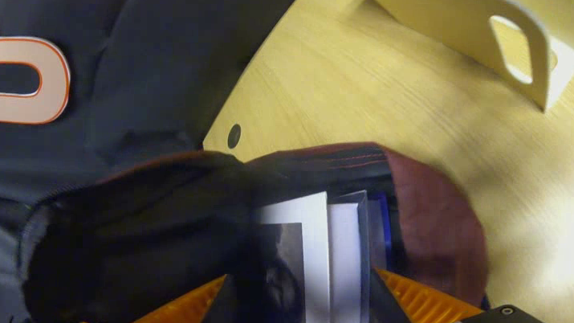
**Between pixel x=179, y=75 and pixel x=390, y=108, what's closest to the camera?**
Pixel x=390, y=108

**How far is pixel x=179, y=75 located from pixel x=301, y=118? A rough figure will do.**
~30 centimetres

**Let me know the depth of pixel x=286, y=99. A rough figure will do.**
~40 centimetres

